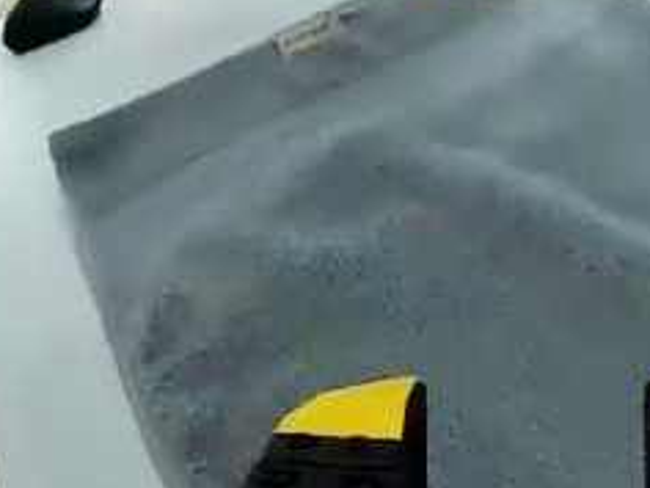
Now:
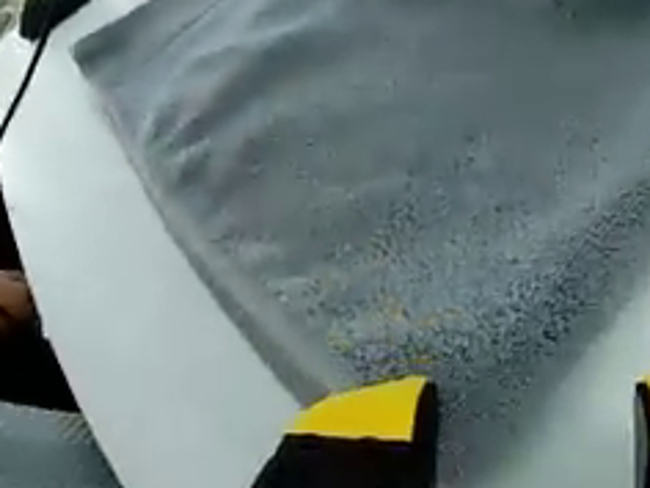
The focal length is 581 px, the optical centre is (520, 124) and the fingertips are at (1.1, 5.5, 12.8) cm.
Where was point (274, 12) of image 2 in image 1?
[307, 199]
